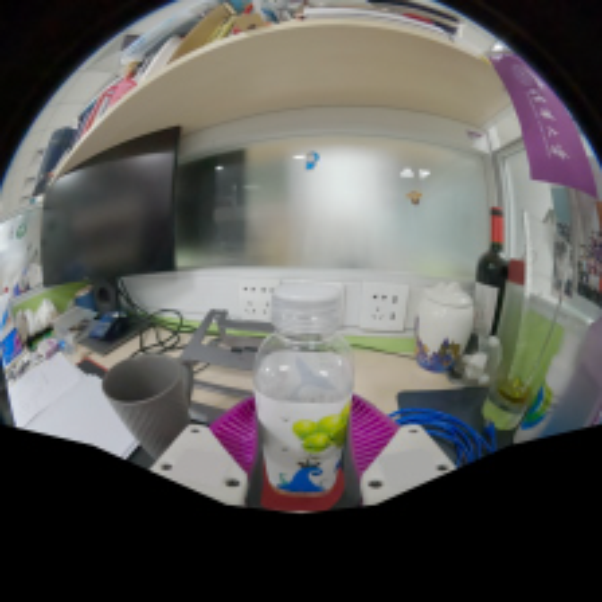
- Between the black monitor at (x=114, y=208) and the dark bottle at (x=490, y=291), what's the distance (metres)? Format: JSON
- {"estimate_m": 0.751}
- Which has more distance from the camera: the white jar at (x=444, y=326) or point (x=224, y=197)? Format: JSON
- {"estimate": "point (x=224, y=197)"}
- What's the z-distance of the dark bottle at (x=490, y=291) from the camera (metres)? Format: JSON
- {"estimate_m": 0.288}
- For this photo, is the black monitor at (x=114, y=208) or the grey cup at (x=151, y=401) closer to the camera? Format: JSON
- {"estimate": "grey cup"}
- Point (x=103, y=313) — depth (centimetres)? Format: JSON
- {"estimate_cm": 46.0}
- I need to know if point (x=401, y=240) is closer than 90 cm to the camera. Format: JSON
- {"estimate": true}
